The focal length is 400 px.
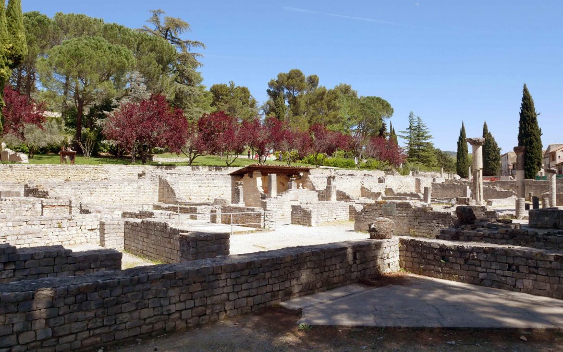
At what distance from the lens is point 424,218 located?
16609 mm

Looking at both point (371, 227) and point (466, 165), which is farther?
point (466, 165)

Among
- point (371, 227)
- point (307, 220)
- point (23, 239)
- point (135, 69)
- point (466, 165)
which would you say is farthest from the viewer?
point (466, 165)

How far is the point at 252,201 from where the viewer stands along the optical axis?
31.3 m

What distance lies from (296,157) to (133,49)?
82.6 ft

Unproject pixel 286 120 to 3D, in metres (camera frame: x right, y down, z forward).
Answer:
(0.93, -9.51, 67.62)

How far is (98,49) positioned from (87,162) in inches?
430

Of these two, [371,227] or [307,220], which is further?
[307,220]

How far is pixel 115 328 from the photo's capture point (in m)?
5.34

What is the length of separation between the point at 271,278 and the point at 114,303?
104 inches

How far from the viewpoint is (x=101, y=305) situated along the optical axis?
17.2 ft

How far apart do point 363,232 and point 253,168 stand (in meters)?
16.0

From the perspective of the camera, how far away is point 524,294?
7.46 metres

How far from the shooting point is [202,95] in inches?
1971

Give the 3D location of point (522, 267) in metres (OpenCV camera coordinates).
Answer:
(4.62, 1.76, 7.62)

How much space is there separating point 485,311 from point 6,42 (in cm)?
2827

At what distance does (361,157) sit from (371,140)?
28.0ft

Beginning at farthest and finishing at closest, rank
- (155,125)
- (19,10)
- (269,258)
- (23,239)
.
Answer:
(155,125) → (19,10) → (23,239) → (269,258)

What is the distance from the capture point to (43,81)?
35.6 meters

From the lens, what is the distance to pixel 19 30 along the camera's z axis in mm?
24938

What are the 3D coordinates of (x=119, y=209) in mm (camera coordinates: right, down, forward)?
(-7566, 1560, 18547)

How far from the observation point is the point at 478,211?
18859mm

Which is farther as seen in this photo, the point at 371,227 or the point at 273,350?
the point at 371,227
